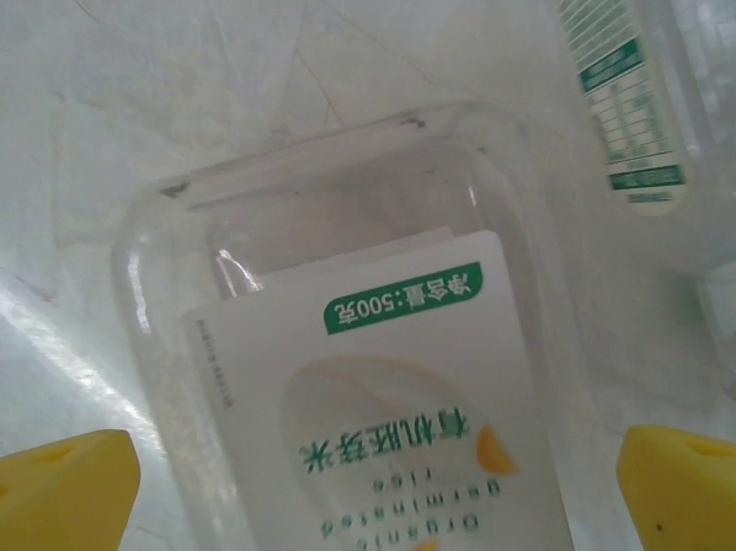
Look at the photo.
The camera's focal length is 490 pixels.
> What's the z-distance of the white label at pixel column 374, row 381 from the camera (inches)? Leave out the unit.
3.6
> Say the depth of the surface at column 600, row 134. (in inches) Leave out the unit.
4.7
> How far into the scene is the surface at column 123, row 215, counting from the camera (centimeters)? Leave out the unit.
13.9
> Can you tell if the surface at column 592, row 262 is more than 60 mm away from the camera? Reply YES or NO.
YES
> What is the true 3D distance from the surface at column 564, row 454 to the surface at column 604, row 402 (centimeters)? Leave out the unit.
2.0
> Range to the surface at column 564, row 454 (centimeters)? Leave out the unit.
14.8
